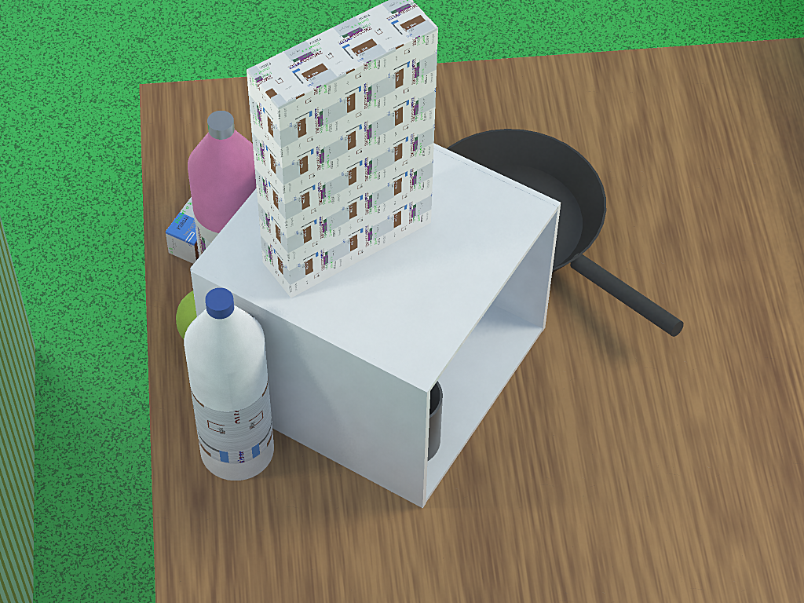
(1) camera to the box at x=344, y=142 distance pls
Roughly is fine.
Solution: 6 ft
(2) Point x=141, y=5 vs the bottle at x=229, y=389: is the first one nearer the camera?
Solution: No
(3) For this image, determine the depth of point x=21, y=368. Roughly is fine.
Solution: 10 ft
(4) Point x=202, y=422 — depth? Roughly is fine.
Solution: 7 ft
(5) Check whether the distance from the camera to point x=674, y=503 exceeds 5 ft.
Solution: Yes
